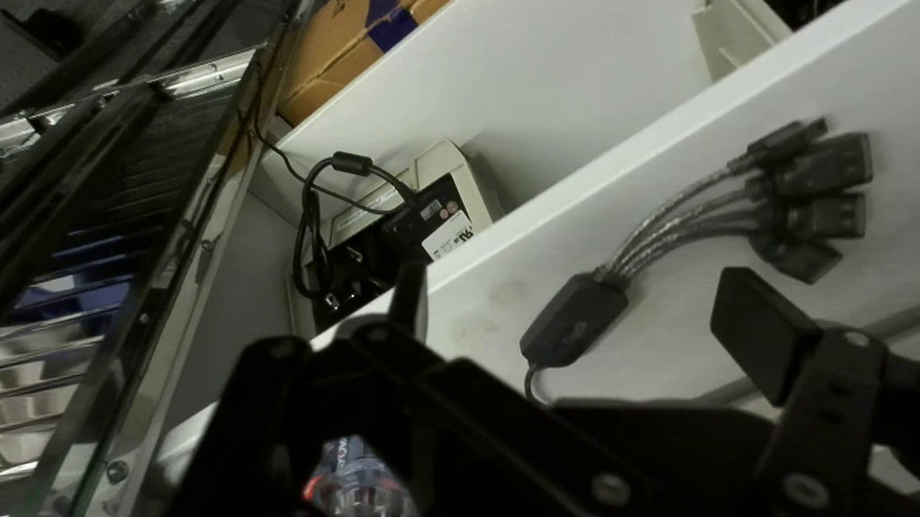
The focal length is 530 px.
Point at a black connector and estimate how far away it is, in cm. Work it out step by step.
Position in the image: (831, 167)
Edge pixels: (815, 144), (828, 192)
Size in pixels = sqrt((828 - 815)^2 + (192 - 144)^2) = 50 px
Real size ≈ 1.8 cm
Distance from the camera = focal length * real size / size in pixels = 530 * 1.8 / 50 = 19.1 cm
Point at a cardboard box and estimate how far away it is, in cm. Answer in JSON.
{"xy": [356, 27], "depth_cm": 59.9}
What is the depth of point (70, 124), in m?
0.615
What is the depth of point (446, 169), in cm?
45.8
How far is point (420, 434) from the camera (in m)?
0.096
